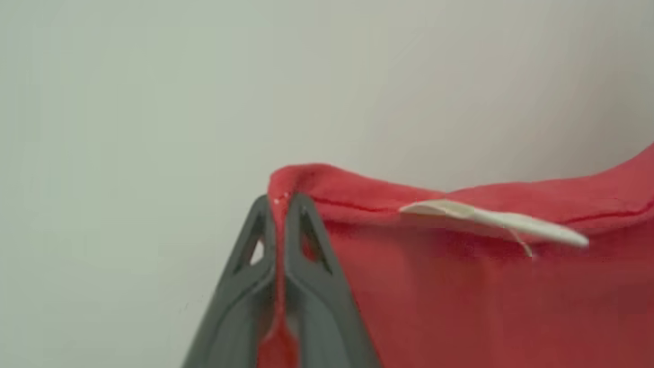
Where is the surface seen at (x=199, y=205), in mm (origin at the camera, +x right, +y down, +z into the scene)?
(-104, 18, 347)

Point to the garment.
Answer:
(551,320)

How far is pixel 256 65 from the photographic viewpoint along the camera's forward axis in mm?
359

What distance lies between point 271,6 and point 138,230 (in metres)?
0.213

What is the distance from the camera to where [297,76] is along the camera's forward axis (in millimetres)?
383

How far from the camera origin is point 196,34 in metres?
0.332

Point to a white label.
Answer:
(492, 223)

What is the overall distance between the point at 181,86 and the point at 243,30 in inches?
2.79

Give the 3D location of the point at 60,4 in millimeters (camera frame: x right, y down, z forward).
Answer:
(-195, -132, 292)

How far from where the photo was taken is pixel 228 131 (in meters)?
0.352

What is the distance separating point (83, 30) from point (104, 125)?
7.2 centimetres

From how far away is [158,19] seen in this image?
1.044 ft

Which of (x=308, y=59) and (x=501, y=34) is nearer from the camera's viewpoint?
(x=308, y=59)

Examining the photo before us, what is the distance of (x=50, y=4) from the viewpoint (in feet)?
0.957

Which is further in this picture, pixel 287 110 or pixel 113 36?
pixel 287 110

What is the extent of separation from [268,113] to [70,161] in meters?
0.160

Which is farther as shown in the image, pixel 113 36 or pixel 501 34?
pixel 501 34

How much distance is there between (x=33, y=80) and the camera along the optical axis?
285 mm

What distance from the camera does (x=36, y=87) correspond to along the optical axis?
0.937 ft
